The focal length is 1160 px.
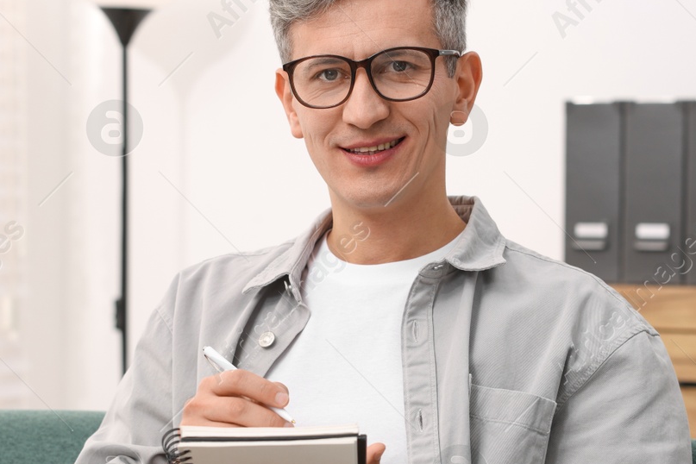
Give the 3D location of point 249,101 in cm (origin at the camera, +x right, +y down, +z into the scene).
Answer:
(-28, -37, 333)

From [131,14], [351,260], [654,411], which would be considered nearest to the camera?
[654,411]

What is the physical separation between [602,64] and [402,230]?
1540 millimetres

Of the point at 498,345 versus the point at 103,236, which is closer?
the point at 498,345

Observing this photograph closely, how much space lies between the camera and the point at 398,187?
148 centimetres

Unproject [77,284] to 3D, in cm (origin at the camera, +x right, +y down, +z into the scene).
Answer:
(-82, 16, 348)

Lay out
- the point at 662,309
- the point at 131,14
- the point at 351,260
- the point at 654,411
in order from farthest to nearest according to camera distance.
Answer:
1. the point at 131,14
2. the point at 662,309
3. the point at 351,260
4. the point at 654,411

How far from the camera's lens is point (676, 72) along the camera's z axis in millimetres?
2826

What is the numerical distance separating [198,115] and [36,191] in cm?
52

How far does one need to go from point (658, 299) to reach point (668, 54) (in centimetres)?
74

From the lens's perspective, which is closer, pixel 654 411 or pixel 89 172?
pixel 654 411

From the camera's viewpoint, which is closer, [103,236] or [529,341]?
[529,341]

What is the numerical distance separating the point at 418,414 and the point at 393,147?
343mm

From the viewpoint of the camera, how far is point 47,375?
3.39 metres

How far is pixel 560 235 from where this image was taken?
115 inches

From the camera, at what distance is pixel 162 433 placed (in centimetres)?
149

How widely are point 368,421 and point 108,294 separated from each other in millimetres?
2217

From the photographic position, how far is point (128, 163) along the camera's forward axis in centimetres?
344

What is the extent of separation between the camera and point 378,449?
1208 millimetres

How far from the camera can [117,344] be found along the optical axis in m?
3.46

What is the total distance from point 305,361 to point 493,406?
25 centimetres

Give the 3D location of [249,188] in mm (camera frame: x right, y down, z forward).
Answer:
(-283, -125, 3329)

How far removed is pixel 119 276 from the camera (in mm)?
3457
